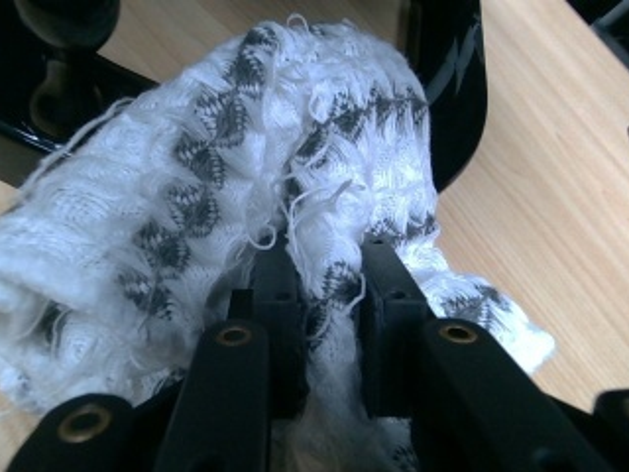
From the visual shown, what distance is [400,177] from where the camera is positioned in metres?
0.105

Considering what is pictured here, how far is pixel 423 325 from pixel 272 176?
1.76 inches

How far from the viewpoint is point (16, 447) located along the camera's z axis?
7.7cm

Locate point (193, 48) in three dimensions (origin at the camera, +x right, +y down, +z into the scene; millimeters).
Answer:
(-42, -65, 144)

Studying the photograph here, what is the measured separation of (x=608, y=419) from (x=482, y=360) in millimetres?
16

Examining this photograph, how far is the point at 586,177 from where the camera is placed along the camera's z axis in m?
0.239

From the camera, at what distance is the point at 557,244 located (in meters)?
0.195

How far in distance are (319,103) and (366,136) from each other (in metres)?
0.013

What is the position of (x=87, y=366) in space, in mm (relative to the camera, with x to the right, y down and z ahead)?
(-38, 22, 69)

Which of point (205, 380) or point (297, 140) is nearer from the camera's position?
point (205, 380)

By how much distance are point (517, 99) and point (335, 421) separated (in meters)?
0.225

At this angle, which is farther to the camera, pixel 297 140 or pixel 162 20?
pixel 162 20

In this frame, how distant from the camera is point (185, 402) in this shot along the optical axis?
0.054 metres

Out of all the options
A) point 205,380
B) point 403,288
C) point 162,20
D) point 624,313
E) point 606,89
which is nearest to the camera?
point 205,380

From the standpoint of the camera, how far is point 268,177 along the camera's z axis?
0.093 metres

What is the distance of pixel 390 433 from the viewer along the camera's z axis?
8.0 cm

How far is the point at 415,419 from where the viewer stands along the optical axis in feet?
0.242

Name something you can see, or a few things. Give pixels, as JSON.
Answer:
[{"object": "white knitted cloth", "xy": [193, 227]}]
